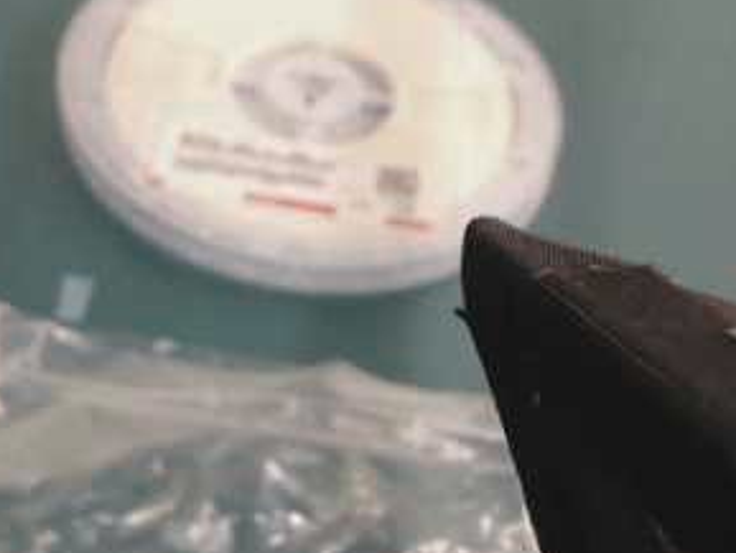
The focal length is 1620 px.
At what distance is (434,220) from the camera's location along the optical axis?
1.630ft

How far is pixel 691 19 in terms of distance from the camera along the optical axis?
590mm

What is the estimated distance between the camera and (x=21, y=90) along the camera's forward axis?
512 mm

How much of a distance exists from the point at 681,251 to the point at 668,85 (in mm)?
79

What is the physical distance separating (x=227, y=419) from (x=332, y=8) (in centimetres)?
18.0

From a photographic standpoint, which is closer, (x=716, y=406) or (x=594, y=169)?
(x=716, y=406)

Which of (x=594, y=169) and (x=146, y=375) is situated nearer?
(x=146, y=375)

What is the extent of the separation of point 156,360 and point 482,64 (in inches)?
6.69

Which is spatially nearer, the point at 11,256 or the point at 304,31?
the point at 11,256

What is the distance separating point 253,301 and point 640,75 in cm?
17.7

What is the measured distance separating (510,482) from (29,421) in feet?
0.419

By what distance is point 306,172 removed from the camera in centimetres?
50.2

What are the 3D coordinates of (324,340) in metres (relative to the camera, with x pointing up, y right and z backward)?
(-0.018, -0.012, -0.461)

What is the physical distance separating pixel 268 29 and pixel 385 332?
13.2cm

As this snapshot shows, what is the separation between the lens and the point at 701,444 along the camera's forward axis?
9.6cm

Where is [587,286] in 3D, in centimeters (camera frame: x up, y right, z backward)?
(-0.1, 1.7, -12.6)

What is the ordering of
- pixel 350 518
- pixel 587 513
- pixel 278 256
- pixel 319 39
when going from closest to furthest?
pixel 587 513
pixel 350 518
pixel 278 256
pixel 319 39

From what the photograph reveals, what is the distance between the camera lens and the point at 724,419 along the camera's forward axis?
0.094 meters

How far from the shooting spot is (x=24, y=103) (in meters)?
0.508

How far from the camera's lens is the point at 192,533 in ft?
1.342

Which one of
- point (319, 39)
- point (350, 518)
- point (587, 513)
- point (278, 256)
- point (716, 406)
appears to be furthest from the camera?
point (319, 39)

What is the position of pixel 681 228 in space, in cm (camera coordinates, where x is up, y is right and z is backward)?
(1.5, 9.8, -51.5)

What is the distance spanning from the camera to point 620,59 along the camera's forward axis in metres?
0.568
